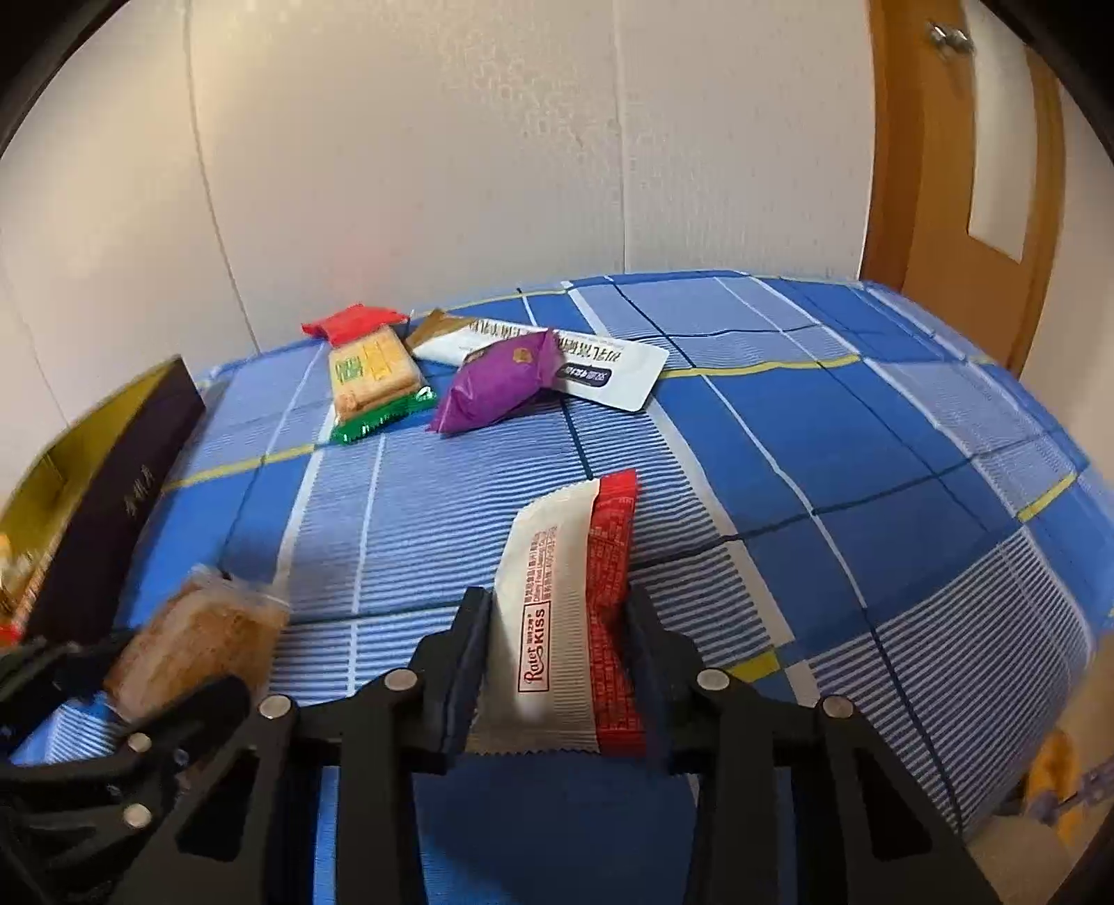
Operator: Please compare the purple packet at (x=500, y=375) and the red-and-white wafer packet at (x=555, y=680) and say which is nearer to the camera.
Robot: the red-and-white wafer packet
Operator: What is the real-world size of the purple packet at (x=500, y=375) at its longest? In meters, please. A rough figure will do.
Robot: ~0.07 m
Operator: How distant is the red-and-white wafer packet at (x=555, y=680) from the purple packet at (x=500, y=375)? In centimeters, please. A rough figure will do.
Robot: ~13 cm
